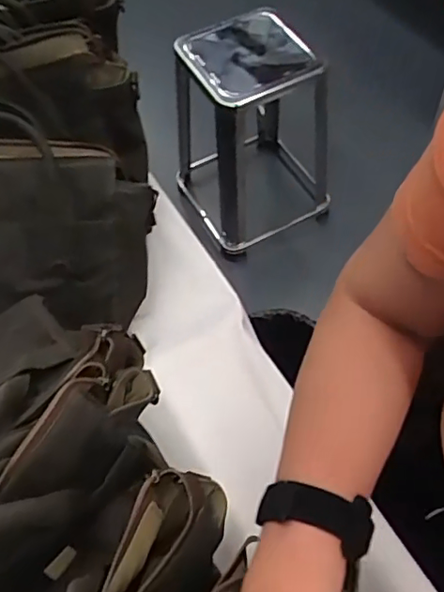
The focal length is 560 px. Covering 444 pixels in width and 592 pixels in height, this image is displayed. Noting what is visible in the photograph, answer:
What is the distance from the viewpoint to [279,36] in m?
1.259

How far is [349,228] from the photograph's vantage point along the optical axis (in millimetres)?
1672

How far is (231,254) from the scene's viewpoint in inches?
62.29

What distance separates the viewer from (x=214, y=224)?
1.646m

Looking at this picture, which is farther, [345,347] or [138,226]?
[138,226]

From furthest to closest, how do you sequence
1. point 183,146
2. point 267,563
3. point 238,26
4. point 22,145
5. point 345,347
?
point 183,146 > point 238,26 > point 22,145 > point 345,347 > point 267,563

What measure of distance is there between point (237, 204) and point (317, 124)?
305 millimetres

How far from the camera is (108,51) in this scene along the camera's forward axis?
0.624m

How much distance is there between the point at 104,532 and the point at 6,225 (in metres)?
0.313

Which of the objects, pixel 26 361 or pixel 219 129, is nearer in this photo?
pixel 26 361

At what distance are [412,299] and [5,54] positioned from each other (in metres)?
0.461

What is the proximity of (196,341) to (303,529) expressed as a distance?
313 mm

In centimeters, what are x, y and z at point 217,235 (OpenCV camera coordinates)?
(-1.4, -17.6, 162.2)

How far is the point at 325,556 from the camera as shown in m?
0.304

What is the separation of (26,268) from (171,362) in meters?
0.175

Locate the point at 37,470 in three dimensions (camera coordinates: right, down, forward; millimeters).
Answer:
(-117, 111, 358)

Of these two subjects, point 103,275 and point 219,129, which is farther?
point 219,129

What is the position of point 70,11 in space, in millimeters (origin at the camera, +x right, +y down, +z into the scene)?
(-169, -318, 620)

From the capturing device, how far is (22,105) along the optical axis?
57.3 cm

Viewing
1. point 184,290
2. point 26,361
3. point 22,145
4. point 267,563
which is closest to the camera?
point 267,563

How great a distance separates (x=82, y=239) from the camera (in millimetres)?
571

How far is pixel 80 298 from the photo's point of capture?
574 mm

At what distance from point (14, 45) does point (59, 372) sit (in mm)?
334
